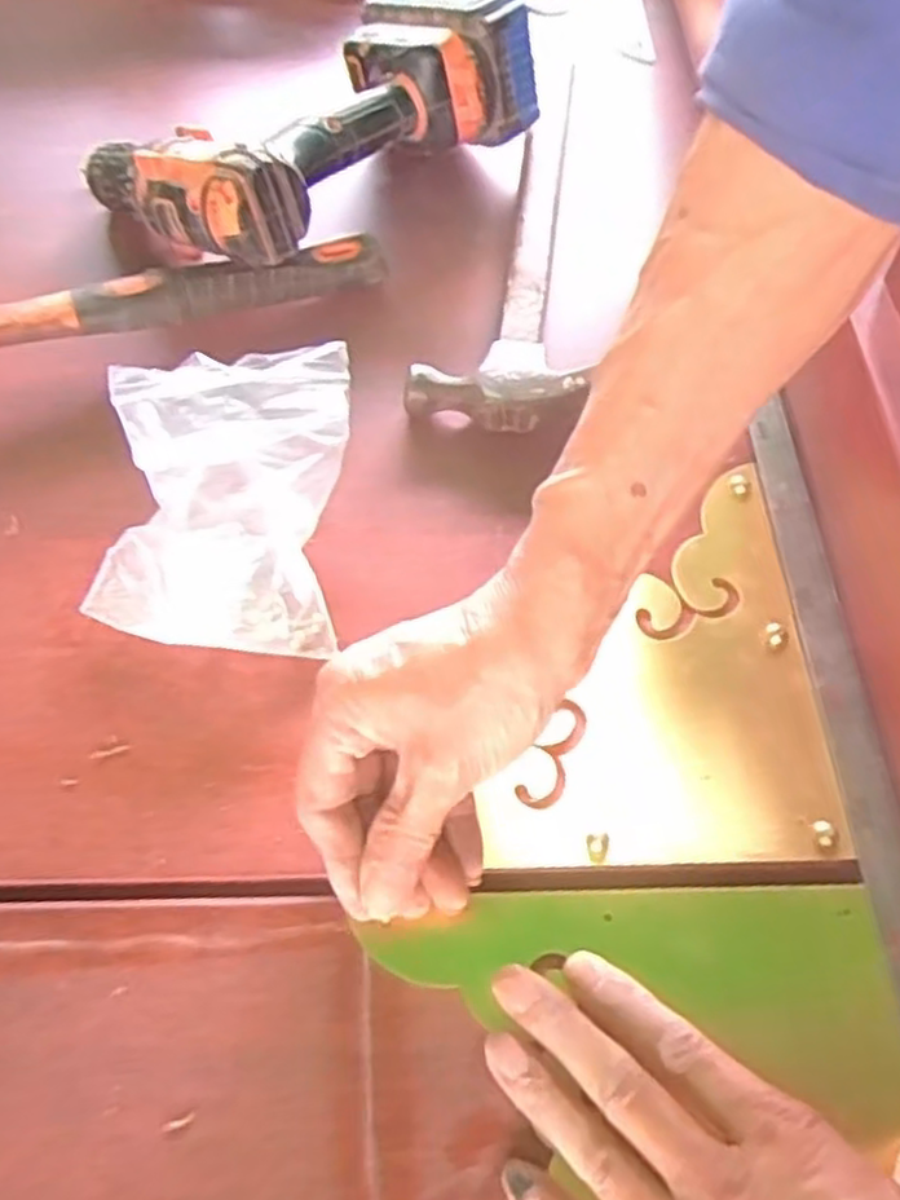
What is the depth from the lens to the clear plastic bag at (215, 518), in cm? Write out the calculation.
Edge pixels: (203, 354), (203, 649)
True span parallel to the image plane ≈ 12.9 cm
Span in the image = 649 - 354 = 295 px
Focal length ≈ 930 px
Depth = focal length * true span / span in the image = 930 * 12.9 / 295 = 40.7 cm
